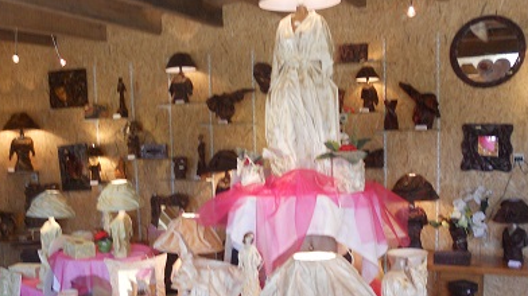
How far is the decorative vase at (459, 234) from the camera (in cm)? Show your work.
Endpoints: (454, 221), (454, 250)
True size ≈ 23.6 cm
Apparent size = 250 − 221 = 29 px
Focal length ≈ 630 px
Depth = focal length × true size / apparent size = 630 × 23.6 / 29 = 512.7 cm
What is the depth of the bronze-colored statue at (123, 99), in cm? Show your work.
Endpoints: (122, 77), (122, 118)
True size ≈ 41.3 cm
Apparent size = 118 − 77 = 41 px
Depth = focal length × true size / apparent size = 630 × 41.3 / 41 = 634.6 cm
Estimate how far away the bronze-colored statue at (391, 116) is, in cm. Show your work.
Endpoints: (391, 99), (391, 130)
True size ≈ 26.3 cm
Apparent size = 130 − 99 = 31 px
Depth = focal length × true size / apparent size = 630 × 26.3 / 31 = 534.5 cm
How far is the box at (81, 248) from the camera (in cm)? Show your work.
Endpoints: (63, 247), (96, 247)
True size ≈ 25.6 cm
Apparent size = 96 − 63 = 33 px
Depth = focal length × true size / apparent size = 630 × 25.6 / 33 = 488.7 cm
